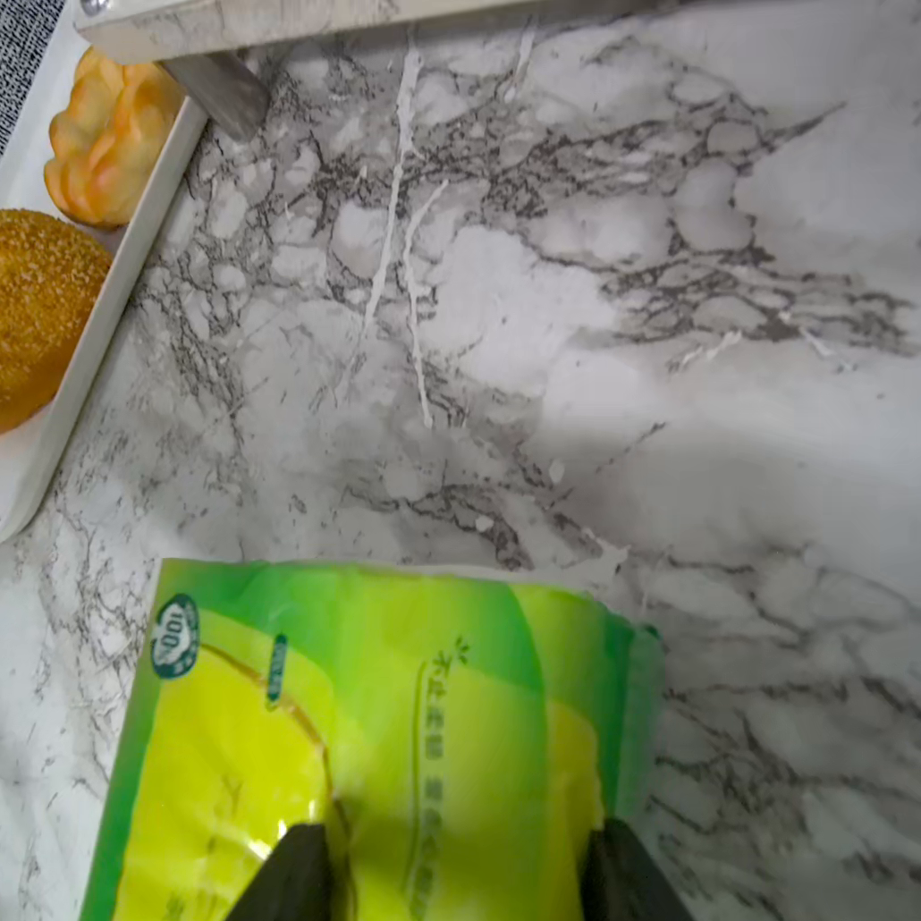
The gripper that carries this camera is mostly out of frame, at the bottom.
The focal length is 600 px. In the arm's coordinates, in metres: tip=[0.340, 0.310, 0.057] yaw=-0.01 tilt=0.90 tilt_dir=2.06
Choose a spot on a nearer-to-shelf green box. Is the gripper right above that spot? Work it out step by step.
Nearer-to-shelf green box: pixel (363, 726)
Spot straight below the gripper: (460, 863)
Gap right in the picture ≈ -0.006 m
Gap up in the picture ≈ 0.019 m
Picture right, in the arm's axes = (cos(yaw), sin(yaw)) = (cos(-0.01), sin(-0.01)) = (1.000, -0.010)
Picture up, in the arm's axes = (-sin(yaw), cos(yaw)) = (0.010, 1.000)
Move = gap right * picture right + gap up * picture up = -0.006 * (1.000, -0.010) + 0.019 * (0.010, 1.000) = (-0.006, 0.019) m
New position = tip + move = (0.340, 0.310) + (-0.006, 0.019) = (0.334, 0.329) m
Distance to move = sqrt((-0.006)^2 + 0.019^2) = 0.01992 m
Lined up (within 0.02 m)? 0.01992 < 0.02, so yes
